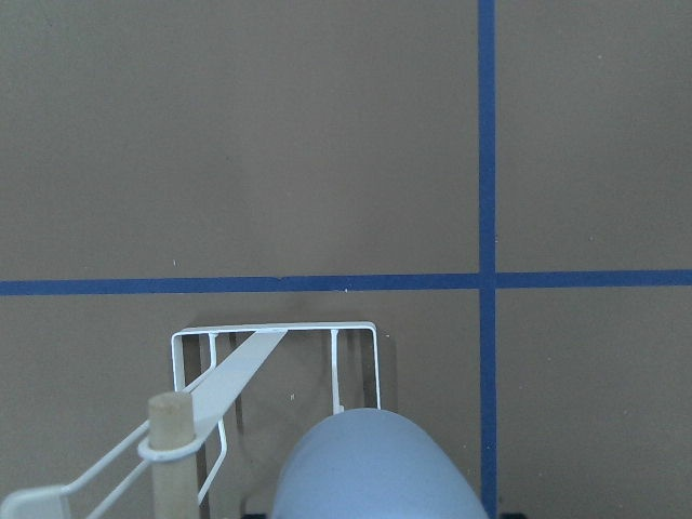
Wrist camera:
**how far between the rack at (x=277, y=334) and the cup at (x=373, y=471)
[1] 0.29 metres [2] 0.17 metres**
2

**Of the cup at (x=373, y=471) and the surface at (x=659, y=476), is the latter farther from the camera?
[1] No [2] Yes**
2

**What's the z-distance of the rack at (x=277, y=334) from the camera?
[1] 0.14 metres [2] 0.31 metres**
2

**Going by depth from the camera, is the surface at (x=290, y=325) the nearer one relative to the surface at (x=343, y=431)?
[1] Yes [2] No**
2

